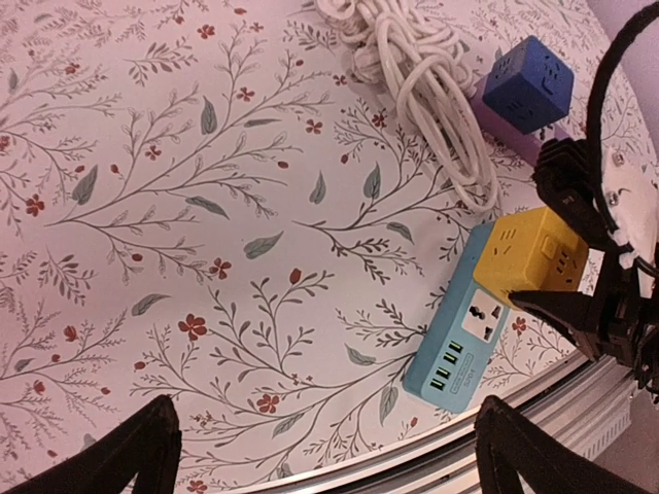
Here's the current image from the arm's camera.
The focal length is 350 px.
Question: How should I move — left/right, up/down — so the gripper aims at the blue cube near <529, 84>, in mm?
Answer: Right 163 mm / up 104 mm.

Question: do i go right to grab the teal power strip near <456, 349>? Answer yes or no.
Answer: Yes.

Question: What's the approach-axis offset to the blue cube near <529, 84> from the fingertips, in mm?
Answer: 202 mm.

Question: Is the separation between the yellow cube near <533, 252> and the tool tip below 400 mm? Answer yes or no.
Answer: Yes.

Question: 86 mm forward along the gripper axis — would that still leave it short of the teal power strip? Answer yes or no.
Answer: Yes.

